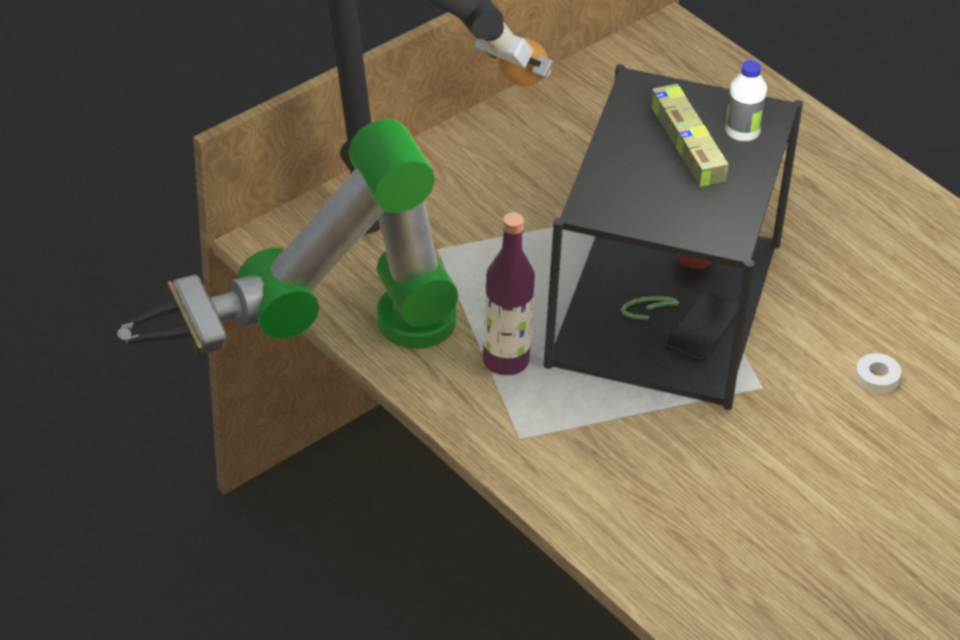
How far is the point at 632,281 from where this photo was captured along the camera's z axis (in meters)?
3.959

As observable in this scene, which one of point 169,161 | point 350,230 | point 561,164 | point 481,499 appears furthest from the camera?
point 169,161

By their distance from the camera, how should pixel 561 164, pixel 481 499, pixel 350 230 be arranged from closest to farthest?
pixel 350 230 < pixel 561 164 < pixel 481 499

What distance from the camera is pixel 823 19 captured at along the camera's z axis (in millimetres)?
5559

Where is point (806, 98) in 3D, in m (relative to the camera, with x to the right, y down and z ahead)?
(0.592, -0.401, 4.342)

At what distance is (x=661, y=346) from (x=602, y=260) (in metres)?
0.218

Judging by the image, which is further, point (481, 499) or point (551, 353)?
point (481, 499)

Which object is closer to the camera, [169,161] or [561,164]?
[561,164]

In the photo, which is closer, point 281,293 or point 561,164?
point 281,293

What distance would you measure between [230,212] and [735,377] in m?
0.905

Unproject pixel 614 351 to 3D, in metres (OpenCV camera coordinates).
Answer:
(0.216, 0.051, 3.841)

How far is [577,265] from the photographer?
4.003 metres

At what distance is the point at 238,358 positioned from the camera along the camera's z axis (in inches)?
167.52

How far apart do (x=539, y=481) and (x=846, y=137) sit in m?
1.005

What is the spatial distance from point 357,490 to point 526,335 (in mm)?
826

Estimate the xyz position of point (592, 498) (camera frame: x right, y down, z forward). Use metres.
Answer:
(0.171, 0.271, 3.639)

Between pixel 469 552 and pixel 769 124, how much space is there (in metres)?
1.054

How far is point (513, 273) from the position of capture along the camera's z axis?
3.674 m

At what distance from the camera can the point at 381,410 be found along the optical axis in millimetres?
4628

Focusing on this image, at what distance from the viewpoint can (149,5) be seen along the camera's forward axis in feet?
18.108

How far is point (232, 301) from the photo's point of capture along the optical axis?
3.706 m

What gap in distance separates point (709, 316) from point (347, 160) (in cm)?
64.9

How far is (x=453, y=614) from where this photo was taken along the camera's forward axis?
14.033 ft
